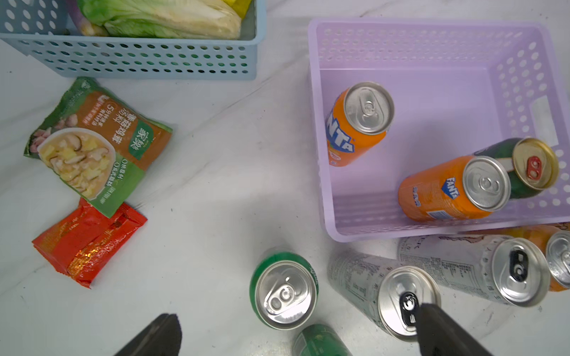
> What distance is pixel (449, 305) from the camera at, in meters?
0.333 m.
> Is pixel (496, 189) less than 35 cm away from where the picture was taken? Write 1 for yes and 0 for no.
1
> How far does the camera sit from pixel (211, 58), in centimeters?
30.9 cm.
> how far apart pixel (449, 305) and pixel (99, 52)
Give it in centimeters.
54.7 cm.
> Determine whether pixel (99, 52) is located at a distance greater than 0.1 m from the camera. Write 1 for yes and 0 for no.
1
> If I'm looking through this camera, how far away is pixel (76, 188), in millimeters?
285 mm.
